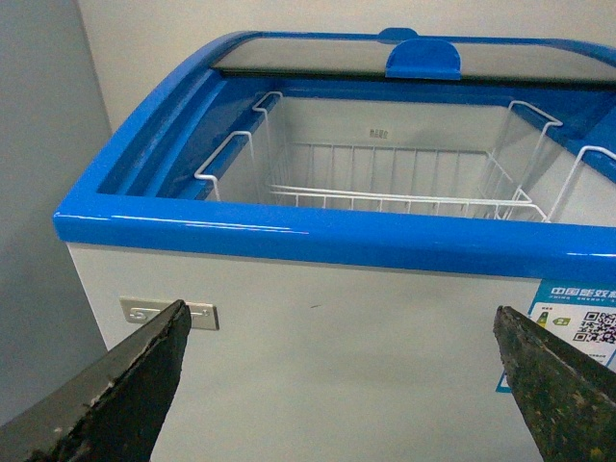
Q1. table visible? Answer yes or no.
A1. no

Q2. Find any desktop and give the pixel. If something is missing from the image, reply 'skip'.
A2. skip

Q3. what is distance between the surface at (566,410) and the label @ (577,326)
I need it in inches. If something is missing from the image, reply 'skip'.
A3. I'd say 8.1 inches.

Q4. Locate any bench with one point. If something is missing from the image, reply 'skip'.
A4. skip

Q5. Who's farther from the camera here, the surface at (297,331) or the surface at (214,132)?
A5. The surface at (214,132) is the farther one.

